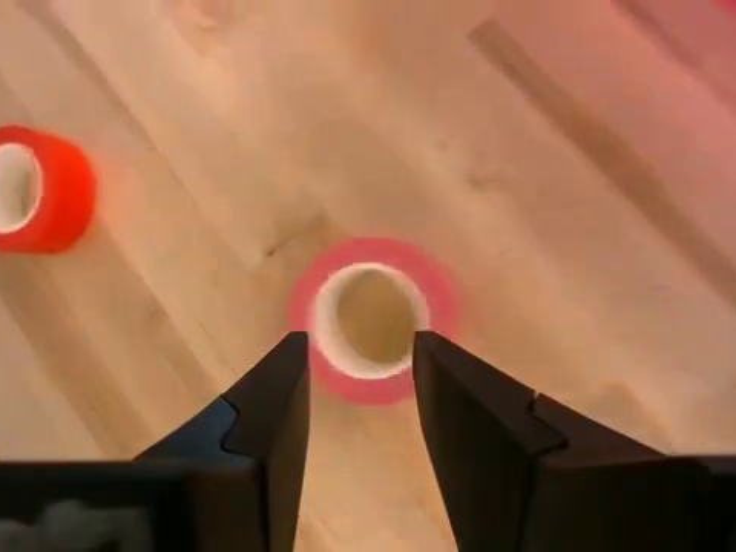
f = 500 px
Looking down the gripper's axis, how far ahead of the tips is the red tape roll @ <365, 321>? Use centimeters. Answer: 8.6
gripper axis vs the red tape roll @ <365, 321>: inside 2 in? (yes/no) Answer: yes
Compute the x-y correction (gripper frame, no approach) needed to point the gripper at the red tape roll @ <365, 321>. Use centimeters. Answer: right: 0.5 and down: 3.3
